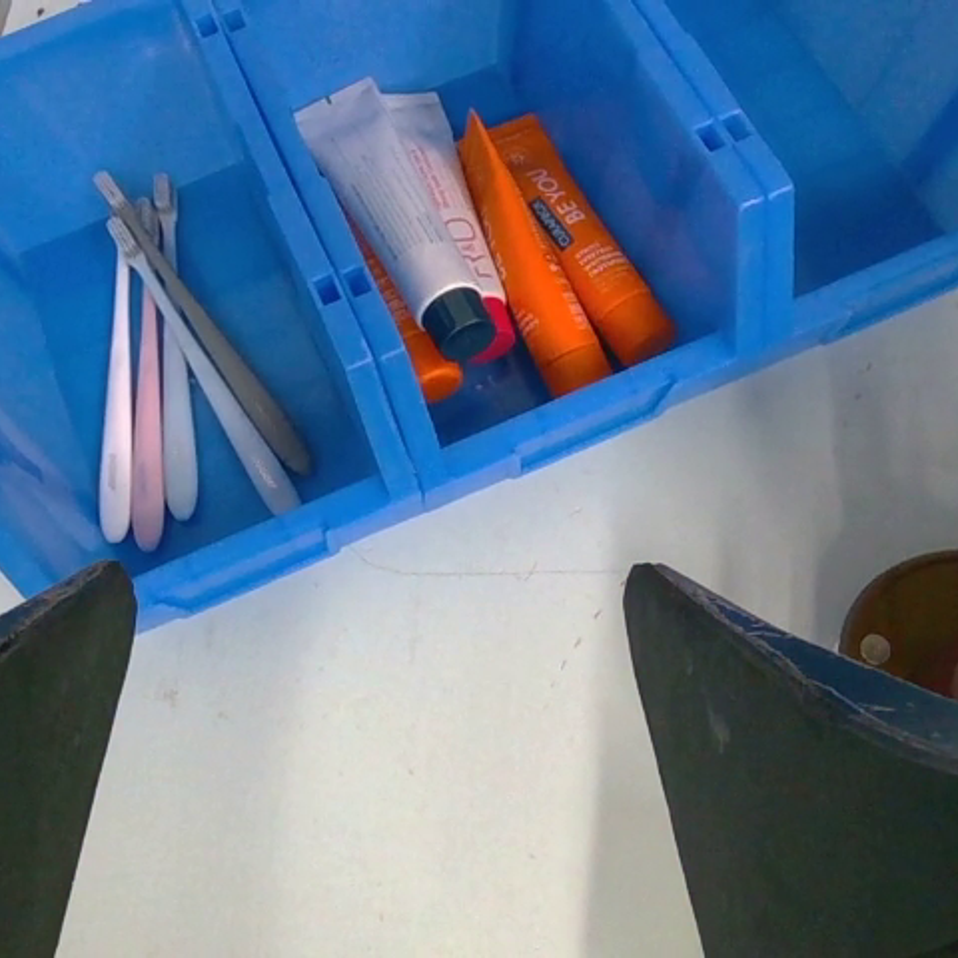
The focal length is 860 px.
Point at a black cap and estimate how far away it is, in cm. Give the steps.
Location: (458, 324)
Edges: (441, 296), (478, 351)
Apparent size = √((478 − 441)² + (351 − 296)²) = 66 px
True size ≈ 2.8 cm
Distance = focal length × true size / apparent size = 860 × 2.8 / 66 = 36.5 cm
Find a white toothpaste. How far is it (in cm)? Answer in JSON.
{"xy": [346, 128], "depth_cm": 42.3}
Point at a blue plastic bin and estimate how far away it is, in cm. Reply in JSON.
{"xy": [829, 154], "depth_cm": 43.5}
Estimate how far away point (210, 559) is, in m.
0.339
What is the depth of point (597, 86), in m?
0.372
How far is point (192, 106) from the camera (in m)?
0.419
